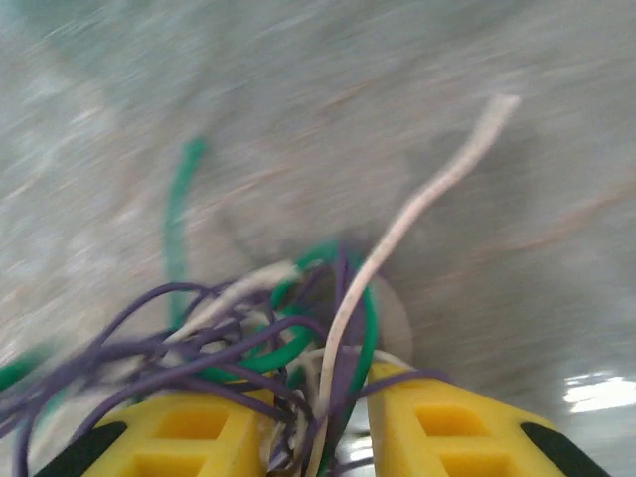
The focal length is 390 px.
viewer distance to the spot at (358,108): 9.6 centimetres
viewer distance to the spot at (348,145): 9.8 centimetres
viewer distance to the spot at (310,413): 8.7 centimetres
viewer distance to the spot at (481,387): 9.5 centimetres
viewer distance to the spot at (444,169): 9.1 centimetres
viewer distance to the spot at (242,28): 10.3 centimetres
